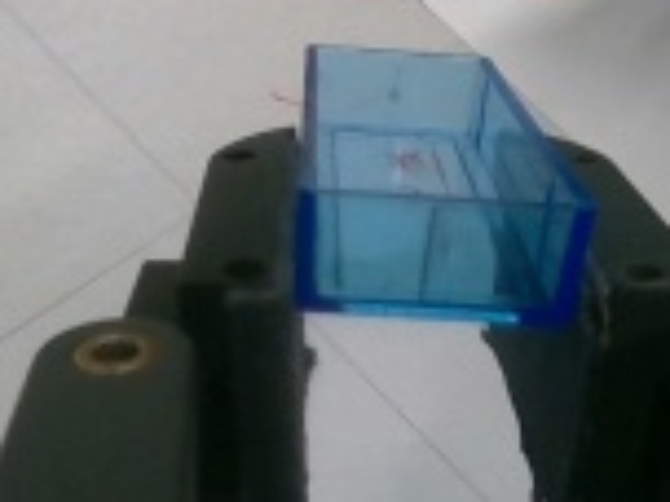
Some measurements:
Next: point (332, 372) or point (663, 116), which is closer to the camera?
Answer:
point (332, 372)
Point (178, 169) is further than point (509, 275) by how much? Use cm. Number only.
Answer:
13.1
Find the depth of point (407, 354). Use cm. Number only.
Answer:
21.4
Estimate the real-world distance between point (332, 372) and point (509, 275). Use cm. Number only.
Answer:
11.7
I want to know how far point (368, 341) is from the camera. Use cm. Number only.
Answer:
21.3
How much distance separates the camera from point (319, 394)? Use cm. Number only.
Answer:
20.3
